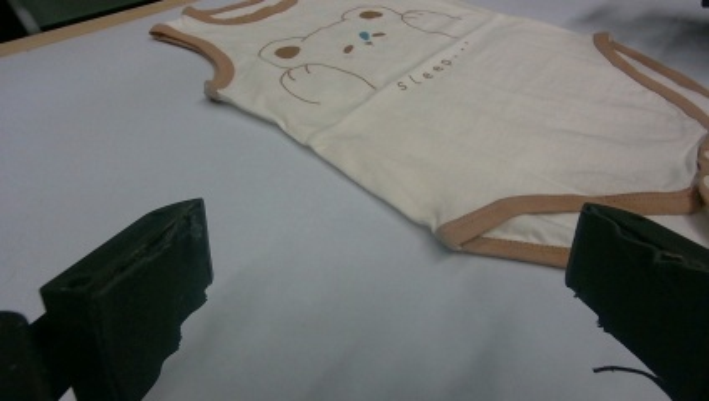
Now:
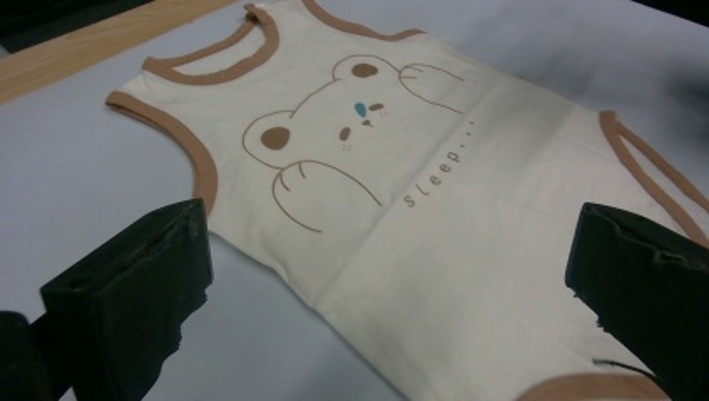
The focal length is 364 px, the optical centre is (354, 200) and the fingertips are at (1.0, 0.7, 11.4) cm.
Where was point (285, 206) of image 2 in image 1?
[289, 88]
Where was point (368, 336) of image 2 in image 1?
[353, 160]
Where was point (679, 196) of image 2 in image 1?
[675, 86]
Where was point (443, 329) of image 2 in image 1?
[425, 159]
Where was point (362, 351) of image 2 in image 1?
[345, 170]
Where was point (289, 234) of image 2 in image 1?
[290, 103]
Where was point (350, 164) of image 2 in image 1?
[350, 66]
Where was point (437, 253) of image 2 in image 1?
[424, 116]
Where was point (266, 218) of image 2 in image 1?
[272, 93]
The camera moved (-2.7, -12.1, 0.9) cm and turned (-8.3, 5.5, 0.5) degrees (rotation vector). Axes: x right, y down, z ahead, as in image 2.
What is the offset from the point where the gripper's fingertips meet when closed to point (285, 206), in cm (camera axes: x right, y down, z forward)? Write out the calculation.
Same point in image 1: (289, 88)
Lens distortion: small
Without the rotation = (289, 88) rotated by (8.3, -5.5, -0.5) degrees = (246, 24)
Parallax in y = 24 - 206 = -182 px
Pixels from centre = 24 - 200 = -176 px
Depth = (focal length × move down - pixels from centre × move ahead) / parallax = (364 × (-12.1) - (-176) × 0.9) / (-182) = (-4404.4 - (-158.4)) / (-182) = -4246 / (-182) = 23.3 cm
Right of the camera = (x - centre x) × depth / focal length = (285 - 354) × 23.3 / 364 = -4.4 cm
Down from the camera = (y - centre y) × depth / focal length = (206 - 200) × 23.3 / 364 = 0.4 cm
From the fingertips = (right, down, depth) - fingertips = (-4.4, 0.4, 23.3) - (1.0, 0.7, 11.4) = (-5.4, -0.3, 11.9) cm
Between the fingers? no
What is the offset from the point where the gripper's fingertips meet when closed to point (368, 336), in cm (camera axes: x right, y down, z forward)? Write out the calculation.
Same point in image 1: (353, 160)
Lens distortion: small
Without the rotation = (353, 160) rotated by (8.3, -5.5, -0.5) degrees = (317, 105)
Parallax in y = 105 - 336 = -231 px
Pixels from centre = 105 - 200 = -95 px
Depth = (focal length × move down - pixels from centre × move ahead) / parallax = (364 × (-12.1) - (-95) × 0.9) / (-231) = (-4404.4 - (-85.5)) / (-231) = -4318.9 / (-231) = 18.7 cm
Right of the camera = (x - centre x) × depth / focal length = (368 - 354) × 18.7 / 364 = 0.7 cm
Down from the camera = (y - centre y) × depth / focal length = (336 - 200) × 18.7 / 364 = 7.0 cm
From the fingertips = (right, down, depth) - fingertips = (0.7, 7.0, 18.7) - (1.0, 0.7, 11.4) = (-0.3, 6.3, 7.3) cm
Between the fingers? no
